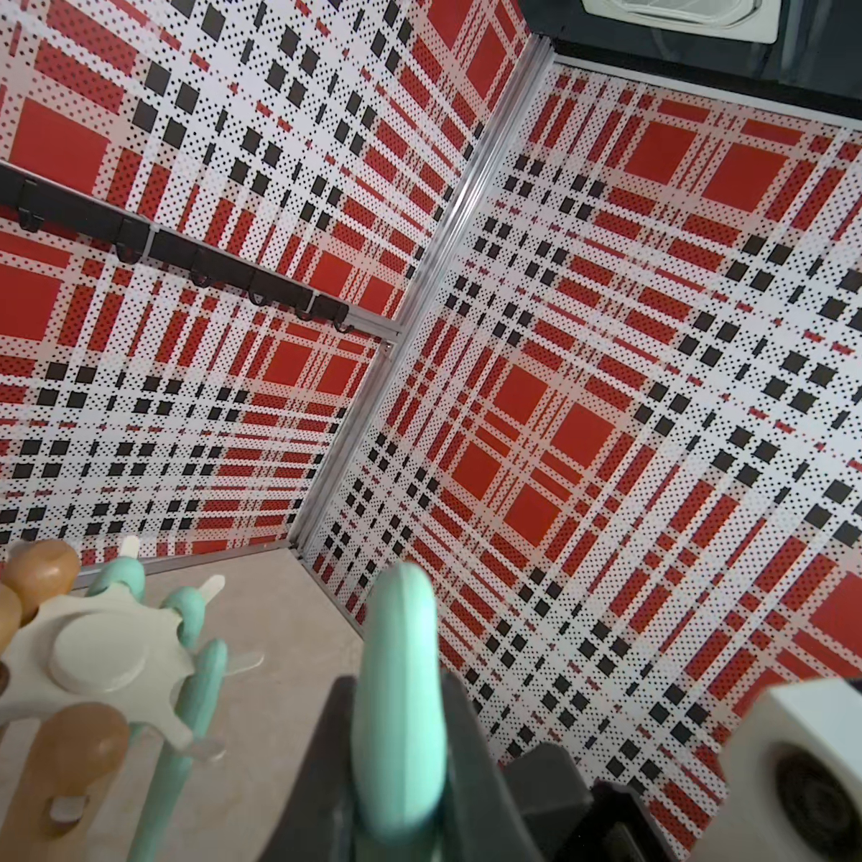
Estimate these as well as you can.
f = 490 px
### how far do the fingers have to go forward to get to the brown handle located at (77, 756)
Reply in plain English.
That'd be 1.0 cm.

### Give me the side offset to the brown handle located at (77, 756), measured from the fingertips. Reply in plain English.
7.8 cm to the left to line up with the brown handle located at (77, 756).

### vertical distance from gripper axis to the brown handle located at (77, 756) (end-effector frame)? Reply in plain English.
Go 3.4 cm down.

